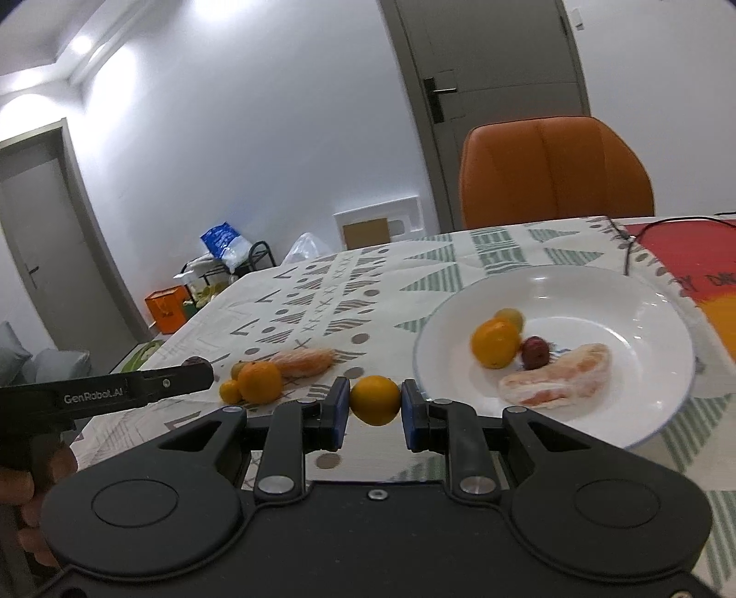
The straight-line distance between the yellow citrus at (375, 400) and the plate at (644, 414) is 16 cm.
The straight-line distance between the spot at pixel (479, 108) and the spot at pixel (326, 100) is 74 cm.
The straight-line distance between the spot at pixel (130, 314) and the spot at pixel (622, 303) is 295 cm.
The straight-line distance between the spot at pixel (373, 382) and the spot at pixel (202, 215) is 220 cm.
